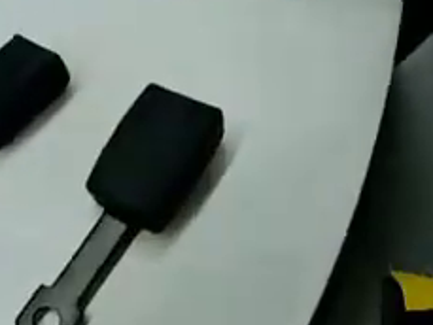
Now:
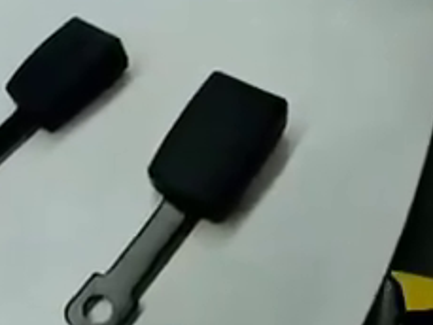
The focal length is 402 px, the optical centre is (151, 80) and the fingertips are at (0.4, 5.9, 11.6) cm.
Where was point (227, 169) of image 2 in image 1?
[165, 181]
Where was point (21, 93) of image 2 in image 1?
out of view
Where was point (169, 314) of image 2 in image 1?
[115, 323]
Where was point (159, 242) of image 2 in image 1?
[102, 254]
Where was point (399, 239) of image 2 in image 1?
[344, 239]
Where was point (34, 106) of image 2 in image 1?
out of view
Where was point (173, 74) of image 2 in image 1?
[114, 85]
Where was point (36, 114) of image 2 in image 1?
out of view
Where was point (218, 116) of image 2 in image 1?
[154, 128]
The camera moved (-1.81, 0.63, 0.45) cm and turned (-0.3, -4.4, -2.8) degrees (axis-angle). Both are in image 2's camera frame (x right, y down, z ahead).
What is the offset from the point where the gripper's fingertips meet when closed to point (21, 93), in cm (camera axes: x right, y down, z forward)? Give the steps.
In image 1: out of view, so can't triangulate
Depth ≈ 24.0 cm
Right of the camera ≈ -8.1 cm
Down from the camera ≈ 0.8 cm
From the fingertips = (right, down, depth) - fingertips = (-8.1, 0.8, 24.0) - (0.4, 5.9, 11.6) = (-8.5, -5.1, 12.4) cm
Between the fingers? no
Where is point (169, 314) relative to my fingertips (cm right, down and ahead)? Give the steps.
In image 1: (115, 323)
Lens distortion: too large to triangulate
Depth ≈ 15.9 cm
Right of the camera ≈ 0.8 cm
Down from the camera ≈ 10.6 cm
From the fingertips = (right, down, depth) - fingertips = (0.8, 10.6, 15.9) - (0.4, 5.9, 11.6) = (0.4, 4.7, 4.3) cm
Between the fingers? no
